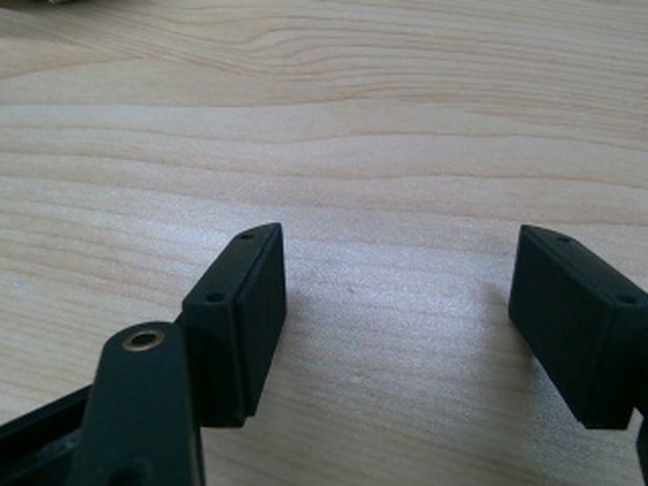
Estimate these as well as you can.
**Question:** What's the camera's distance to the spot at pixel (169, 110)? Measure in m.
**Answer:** 0.147 m.

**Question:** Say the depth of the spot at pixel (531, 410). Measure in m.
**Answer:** 0.095 m.

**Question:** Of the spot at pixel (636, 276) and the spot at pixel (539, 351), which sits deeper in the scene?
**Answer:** The spot at pixel (636, 276).

